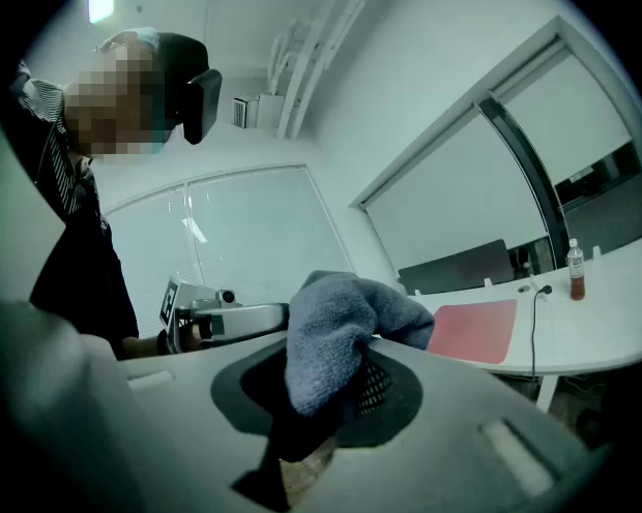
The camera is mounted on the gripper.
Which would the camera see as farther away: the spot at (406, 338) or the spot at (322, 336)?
The spot at (406, 338)
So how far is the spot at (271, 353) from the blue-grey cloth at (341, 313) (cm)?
4.1 cm
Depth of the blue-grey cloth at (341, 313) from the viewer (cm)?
8.0 cm
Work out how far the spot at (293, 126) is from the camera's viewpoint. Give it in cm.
147.1 cm
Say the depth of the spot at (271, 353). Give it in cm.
6.9 cm
